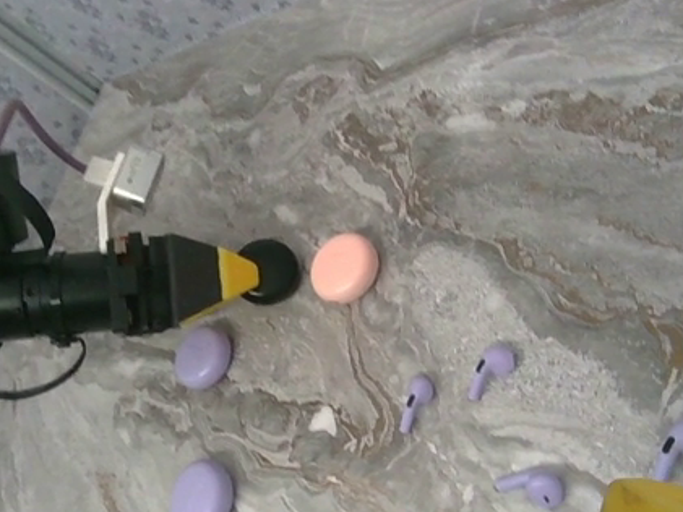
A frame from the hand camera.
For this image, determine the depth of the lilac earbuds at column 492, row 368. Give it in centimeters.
33.8 centimeters
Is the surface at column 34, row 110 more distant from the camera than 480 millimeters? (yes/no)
Yes
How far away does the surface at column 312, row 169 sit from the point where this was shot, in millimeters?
512 millimeters
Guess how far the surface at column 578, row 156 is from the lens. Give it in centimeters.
37.7 centimeters
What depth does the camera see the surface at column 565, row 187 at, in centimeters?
37.3 centimeters
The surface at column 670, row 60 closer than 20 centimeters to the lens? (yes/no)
No
